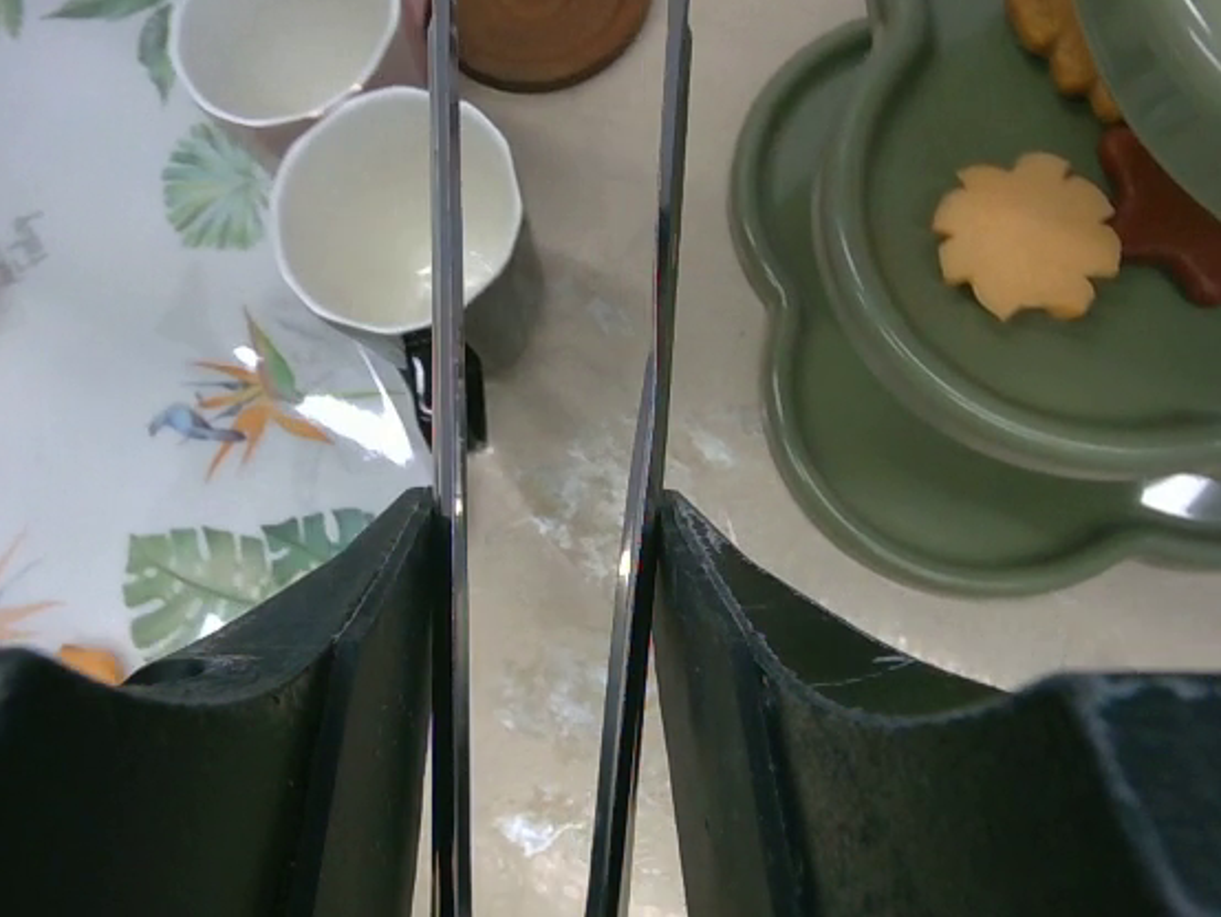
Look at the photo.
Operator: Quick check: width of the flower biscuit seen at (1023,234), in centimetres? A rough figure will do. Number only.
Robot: 4
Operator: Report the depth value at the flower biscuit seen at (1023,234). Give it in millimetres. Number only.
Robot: 218
